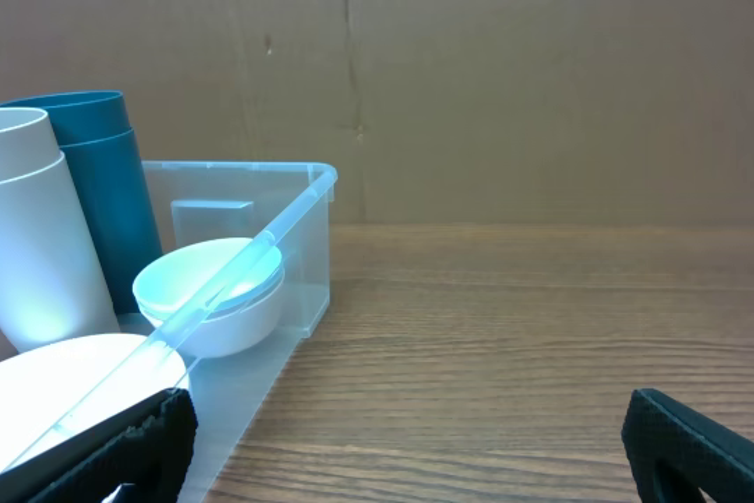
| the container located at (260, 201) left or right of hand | Left |
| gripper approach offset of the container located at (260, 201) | 354 mm |
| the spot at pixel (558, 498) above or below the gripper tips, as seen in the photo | Below |
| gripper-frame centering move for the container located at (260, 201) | 144 mm to the left; 72 mm down |
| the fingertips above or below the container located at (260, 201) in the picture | Below |
